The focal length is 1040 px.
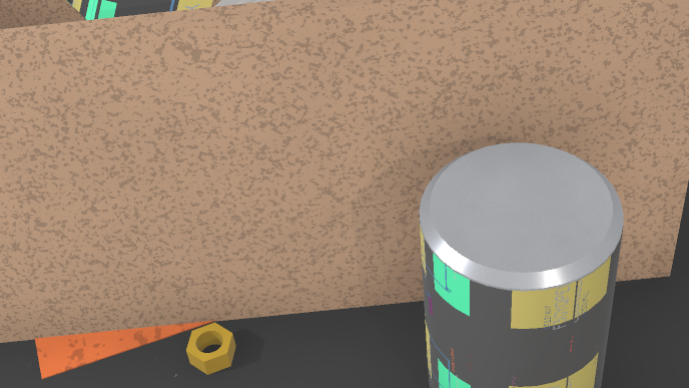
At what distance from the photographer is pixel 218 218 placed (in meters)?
0.445

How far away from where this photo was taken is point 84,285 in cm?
47.0

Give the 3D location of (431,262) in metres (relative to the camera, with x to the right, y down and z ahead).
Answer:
(0.032, 0.025, 0.378)

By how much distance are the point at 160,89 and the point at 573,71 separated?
15.8 centimetres

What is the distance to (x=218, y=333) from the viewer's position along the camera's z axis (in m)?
0.476

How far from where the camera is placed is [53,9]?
2.171 feet

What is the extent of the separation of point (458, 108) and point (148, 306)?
17.7cm

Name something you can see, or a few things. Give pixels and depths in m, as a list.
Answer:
- nut (207, 339): 0.481 m
- can (518, 284): 0.356 m

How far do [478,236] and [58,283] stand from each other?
0.670ft

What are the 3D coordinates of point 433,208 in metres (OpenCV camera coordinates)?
(0.033, 0.005, 0.381)

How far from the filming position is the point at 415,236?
1.507 ft

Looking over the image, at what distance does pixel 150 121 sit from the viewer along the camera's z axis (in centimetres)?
40.5

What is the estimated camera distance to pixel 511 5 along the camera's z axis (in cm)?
37.6

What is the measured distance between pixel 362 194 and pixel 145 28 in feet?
0.390

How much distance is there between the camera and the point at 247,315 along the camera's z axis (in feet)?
1.613
